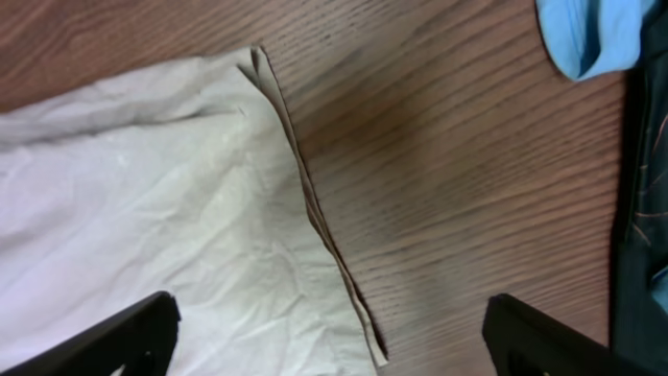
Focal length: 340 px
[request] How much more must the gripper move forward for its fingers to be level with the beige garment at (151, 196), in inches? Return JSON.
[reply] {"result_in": 5}
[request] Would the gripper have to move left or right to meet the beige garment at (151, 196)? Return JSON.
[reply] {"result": "left"}
